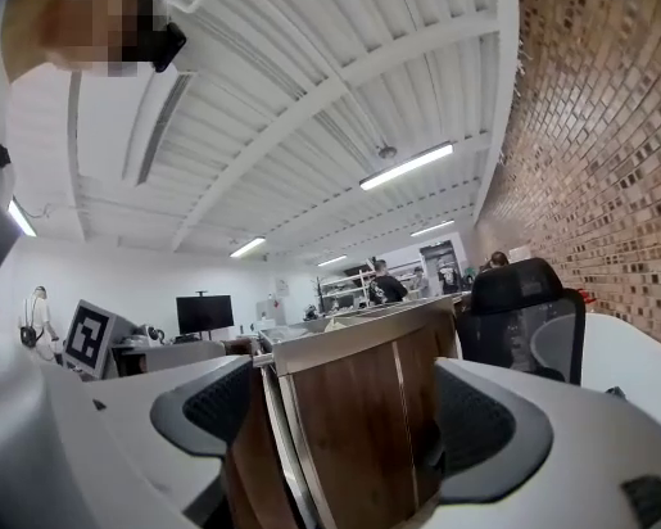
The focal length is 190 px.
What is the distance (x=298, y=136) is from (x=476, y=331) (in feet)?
7.508

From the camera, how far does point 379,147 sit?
2.190 m

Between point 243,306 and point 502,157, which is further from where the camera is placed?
point 243,306

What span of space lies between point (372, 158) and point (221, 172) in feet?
6.517

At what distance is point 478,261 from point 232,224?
6.077 metres

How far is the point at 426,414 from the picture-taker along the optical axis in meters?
0.560

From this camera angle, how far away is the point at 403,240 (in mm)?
5154

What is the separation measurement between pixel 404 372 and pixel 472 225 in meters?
5.408

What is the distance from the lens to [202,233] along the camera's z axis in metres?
3.438

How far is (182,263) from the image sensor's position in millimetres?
3714

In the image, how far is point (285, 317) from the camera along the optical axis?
5330mm

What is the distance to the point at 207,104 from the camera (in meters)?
1.248

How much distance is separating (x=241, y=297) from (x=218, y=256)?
1.187 m

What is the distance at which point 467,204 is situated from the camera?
4185 millimetres

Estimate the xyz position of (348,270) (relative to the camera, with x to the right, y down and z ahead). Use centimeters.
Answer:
(56.7, 18.6, 607.2)

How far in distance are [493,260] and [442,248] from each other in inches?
118.69

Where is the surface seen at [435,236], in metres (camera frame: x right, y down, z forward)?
(2.986, -0.789, 5.006)

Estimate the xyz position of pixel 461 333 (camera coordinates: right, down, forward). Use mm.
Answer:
(552, 296, 694)

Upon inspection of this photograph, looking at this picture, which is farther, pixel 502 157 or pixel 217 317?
pixel 217 317

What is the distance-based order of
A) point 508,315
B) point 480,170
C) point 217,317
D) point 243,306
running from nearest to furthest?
1. point 508,315
2. point 480,170
3. point 217,317
4. point 243,306

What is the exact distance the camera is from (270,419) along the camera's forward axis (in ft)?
1.423

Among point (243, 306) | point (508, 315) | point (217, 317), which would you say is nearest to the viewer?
point (508, 315)
